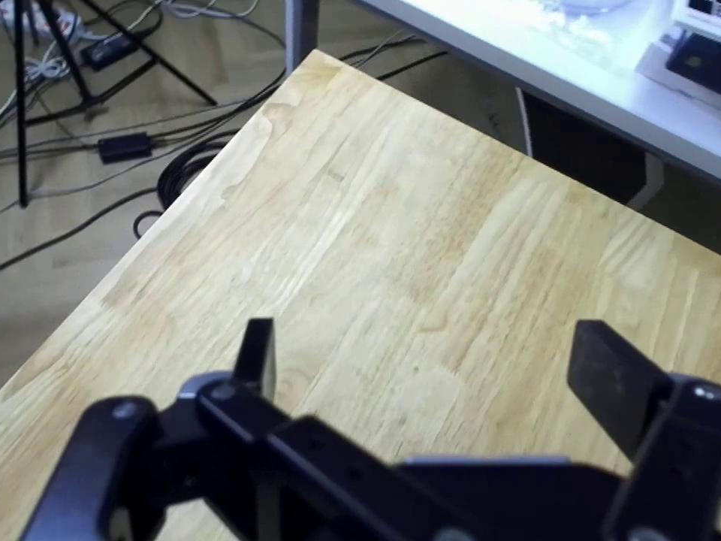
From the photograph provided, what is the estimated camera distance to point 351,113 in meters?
0.543

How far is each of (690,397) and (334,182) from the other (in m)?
0.412

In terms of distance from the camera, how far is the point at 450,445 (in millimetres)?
414

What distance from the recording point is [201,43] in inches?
58.15

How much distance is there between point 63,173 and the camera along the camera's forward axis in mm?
1243

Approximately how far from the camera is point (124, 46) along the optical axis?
55.30 inches

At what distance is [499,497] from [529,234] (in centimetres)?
43.8

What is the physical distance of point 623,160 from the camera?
2.894 feet

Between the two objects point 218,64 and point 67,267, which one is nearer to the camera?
point 67,267

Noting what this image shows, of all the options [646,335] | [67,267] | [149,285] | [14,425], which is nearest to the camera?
[14,425]

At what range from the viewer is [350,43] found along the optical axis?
152.2 centimetres

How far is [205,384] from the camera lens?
4.56 inches

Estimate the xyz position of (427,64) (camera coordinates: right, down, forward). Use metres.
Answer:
(0.181, -0.562, 1.521)

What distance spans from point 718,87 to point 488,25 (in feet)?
0.687

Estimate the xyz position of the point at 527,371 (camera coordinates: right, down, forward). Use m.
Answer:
(0.131, 0.080, 0.447)

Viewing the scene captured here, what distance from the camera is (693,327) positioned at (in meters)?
0.481

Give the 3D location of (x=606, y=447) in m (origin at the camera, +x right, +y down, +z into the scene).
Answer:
(0.184, 0.133, 0.428)

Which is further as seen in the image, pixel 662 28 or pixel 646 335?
pixel 662 28

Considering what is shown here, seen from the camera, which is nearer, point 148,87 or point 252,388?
point 252,388

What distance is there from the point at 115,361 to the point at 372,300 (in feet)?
0.683

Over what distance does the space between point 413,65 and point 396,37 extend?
0.354 feet

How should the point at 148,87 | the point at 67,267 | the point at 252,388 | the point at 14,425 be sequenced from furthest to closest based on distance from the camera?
the point at 148,87
the point at 67,267
the point at 14,425
the point at 252,388
